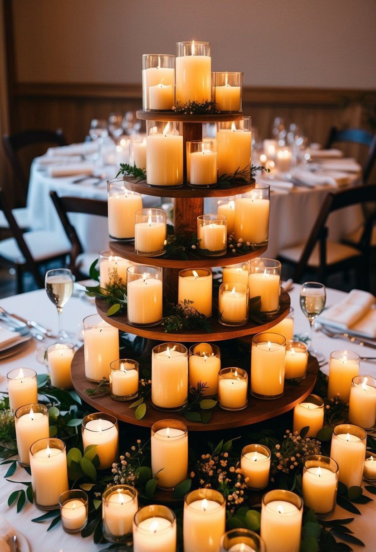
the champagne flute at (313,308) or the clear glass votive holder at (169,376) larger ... The champagne flute.
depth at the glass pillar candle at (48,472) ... 1.7 m.
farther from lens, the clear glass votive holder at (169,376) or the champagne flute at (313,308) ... The champagne flute.
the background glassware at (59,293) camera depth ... 2.2 m.
